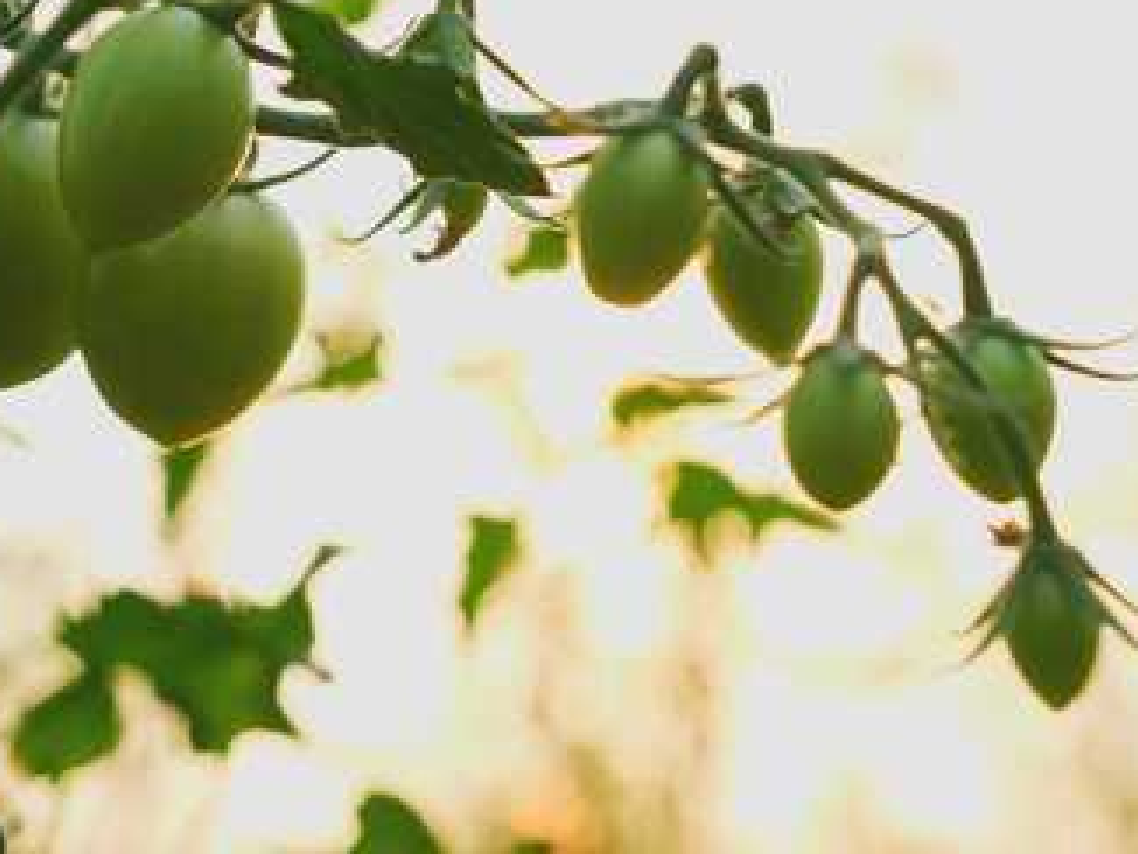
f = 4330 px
[request] Give me the width of the blurred leaf @ <201, 656>, please.
[reply] Close to 0.034 m.
[request] I'm wondering how far the serrated leaf @ <404, 106> is from the blurred leaf @ <201, 656>.
[reply] My estimate is 0.367 m.
